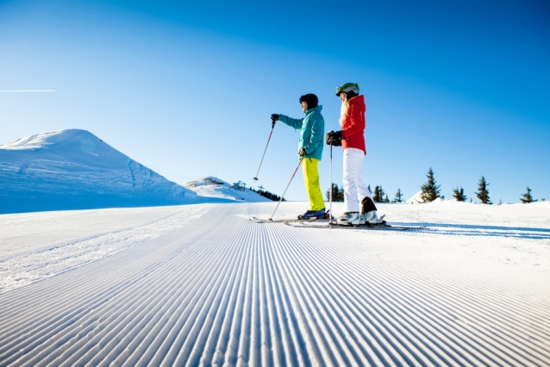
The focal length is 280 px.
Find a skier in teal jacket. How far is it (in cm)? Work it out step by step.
Pixel: (309, 150)
Edges: (304, 95), (315, 217)
Size in the image = √((315 − 304)² + (217 − 95)²) = 122 px
True size ≈ 171.8 cm
Depth = focal length × true size ÷ size in the image = 280 × 171.8 ÷ 122 = 394.3 cm
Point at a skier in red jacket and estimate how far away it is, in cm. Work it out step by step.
Pixel: (353, 157)
Edges: (347, 83), (358, 224)
Size in the image = √((358 − 347)² + (224 − 83)²) = 141 px
True size ≈ 165.7 cm
Depth = focal length × true size ÷ size in the image = 280 × 165.7 ÷ 141 = 329.0 cm
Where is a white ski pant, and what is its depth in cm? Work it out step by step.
Pixel: (353, 180)
Edges: (353, 148), (354, 211)
Size in the image = √((354 − 353)² + (211 − 148)²) = 63 px
True size ≈ 73.3 cm
Depth = focal length × true size ÷ size in the image = 280 × 73.3 ÷ 63 = 325.8 cm
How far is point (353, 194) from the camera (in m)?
3.28
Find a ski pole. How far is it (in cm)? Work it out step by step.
Pixel: (330, 189)
Edges: (329, 224), (331, 143)
Size in the image = √((331 − 329)² + (224 − 143)²) = 81 px
True size ≈ 97.8 cm
Depth = focal length × true size ÷ size in the image = 280 × 97.8 ÷ 81 = 338.1 cm
